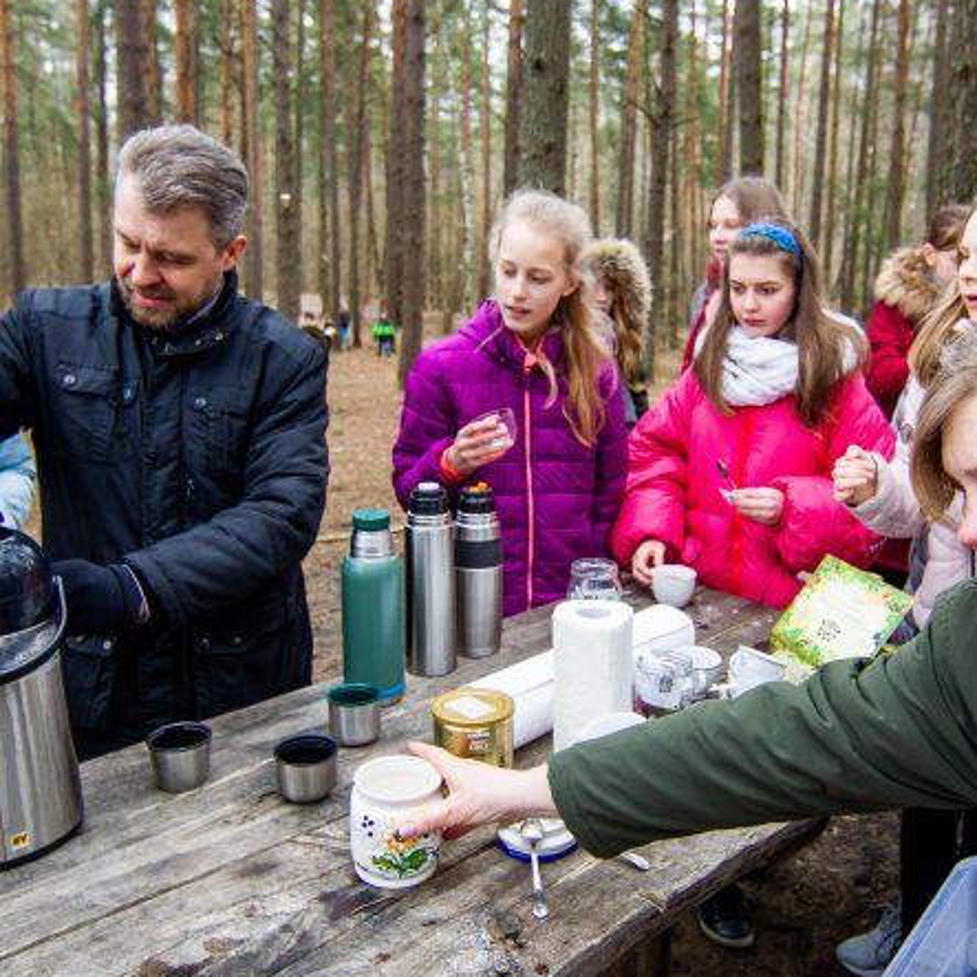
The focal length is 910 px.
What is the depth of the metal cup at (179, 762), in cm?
172.6
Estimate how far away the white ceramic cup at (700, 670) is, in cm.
211.3
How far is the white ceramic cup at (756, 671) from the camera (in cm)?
206.8
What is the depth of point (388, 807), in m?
1.466
